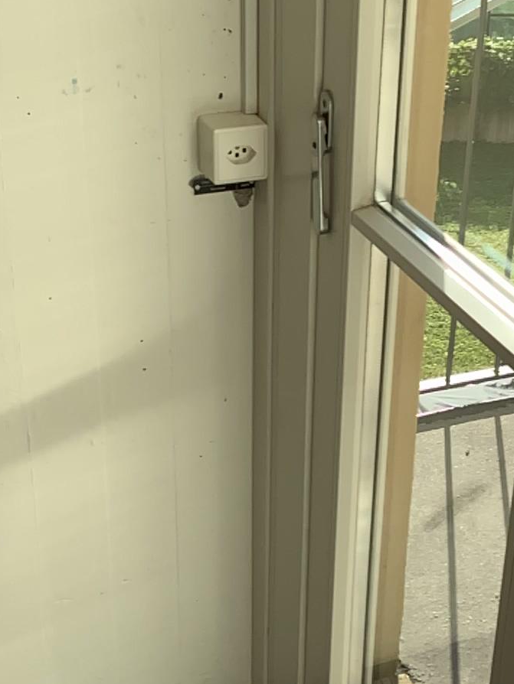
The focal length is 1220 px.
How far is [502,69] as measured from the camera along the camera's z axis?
5.32 ft

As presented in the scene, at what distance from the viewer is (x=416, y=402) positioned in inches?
71.8

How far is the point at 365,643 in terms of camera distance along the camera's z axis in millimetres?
1757

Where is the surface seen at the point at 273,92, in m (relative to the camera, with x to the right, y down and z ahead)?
(0.02, -0.29, 1.43)

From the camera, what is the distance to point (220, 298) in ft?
5.31

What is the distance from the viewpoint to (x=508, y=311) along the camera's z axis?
117cm

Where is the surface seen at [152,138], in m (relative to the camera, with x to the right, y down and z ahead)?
(-0.13, -0.25, 1.48)

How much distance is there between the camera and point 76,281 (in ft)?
5.01

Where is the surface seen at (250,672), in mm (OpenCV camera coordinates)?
(-10, 516, 1923)

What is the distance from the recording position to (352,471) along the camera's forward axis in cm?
151

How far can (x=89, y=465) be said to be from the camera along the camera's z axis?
166 cm

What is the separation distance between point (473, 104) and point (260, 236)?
0.36m

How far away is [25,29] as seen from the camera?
1.36m
